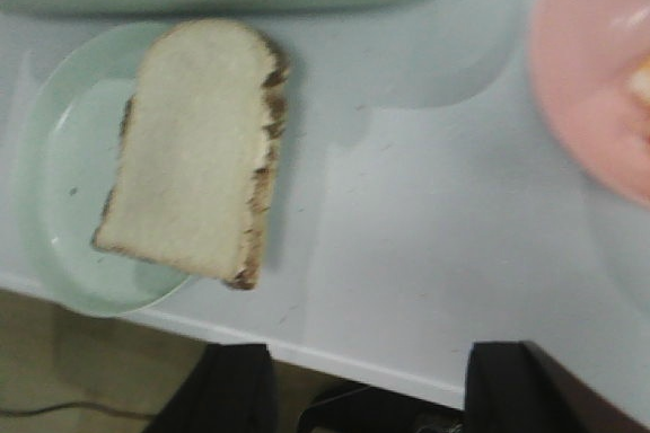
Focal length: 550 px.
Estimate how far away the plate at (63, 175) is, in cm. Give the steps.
Real size ≈ 17.8 cm
Opposite edges: (85, 43), (106, 315)
Size in the image = √((106 - 85)² + (315 - 43)²) = 273 px
Depth = focal length · real size / size in the image = 550 · 17.8 / 273 = 35.9 cm
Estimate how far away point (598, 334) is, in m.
0.239
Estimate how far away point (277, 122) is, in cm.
28.4
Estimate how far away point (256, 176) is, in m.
0.280
